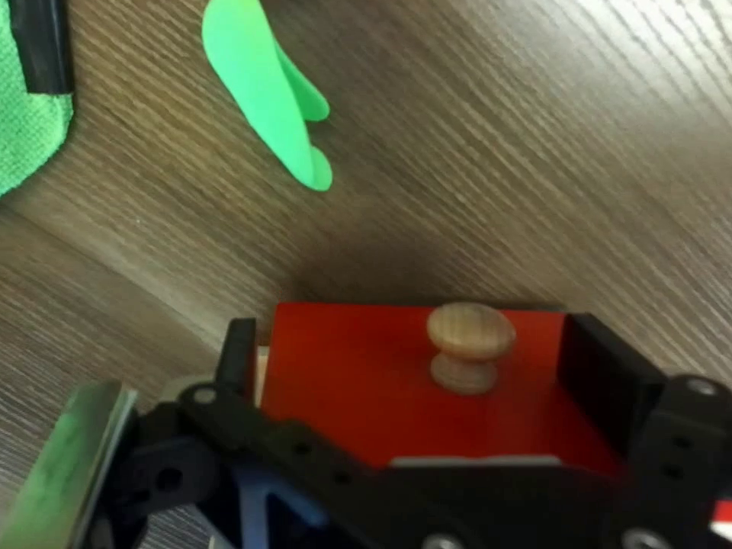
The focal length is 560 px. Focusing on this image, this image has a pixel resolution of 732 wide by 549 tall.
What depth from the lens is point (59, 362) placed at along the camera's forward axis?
22.0 centimetres

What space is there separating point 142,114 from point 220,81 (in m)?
0.029

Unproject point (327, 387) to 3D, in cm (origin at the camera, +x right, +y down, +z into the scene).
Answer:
(-1.1, 3.2, 15.9)

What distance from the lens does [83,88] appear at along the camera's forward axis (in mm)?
179

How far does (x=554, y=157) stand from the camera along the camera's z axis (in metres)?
0.196

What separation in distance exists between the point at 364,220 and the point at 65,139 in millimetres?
108

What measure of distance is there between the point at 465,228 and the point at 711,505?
0.132 metres

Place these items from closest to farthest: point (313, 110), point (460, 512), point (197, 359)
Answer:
point (460, 512) → point (313, 110) → point (197, 359)

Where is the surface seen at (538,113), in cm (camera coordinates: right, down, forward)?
(5.6, -5.3, 19.0)

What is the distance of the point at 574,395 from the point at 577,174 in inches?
3.14

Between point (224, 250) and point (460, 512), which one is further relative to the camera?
point (224, 250)

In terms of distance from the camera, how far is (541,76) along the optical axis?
185 millimetres

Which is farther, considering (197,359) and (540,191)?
(197,359)

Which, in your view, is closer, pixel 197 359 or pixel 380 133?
pixel 380 133

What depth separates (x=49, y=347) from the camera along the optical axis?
0.713ft

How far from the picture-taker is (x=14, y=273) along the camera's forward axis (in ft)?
0.669

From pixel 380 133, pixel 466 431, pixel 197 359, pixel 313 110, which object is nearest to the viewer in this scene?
pixel 466 431

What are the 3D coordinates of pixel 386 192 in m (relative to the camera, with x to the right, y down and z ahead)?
(0.007, -0.029, 0.199)

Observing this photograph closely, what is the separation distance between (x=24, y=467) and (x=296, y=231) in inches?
6.64

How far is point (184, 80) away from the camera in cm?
18.0

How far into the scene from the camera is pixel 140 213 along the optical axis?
198 mm

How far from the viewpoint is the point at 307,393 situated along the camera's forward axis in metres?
0.157

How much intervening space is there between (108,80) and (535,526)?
176 mm
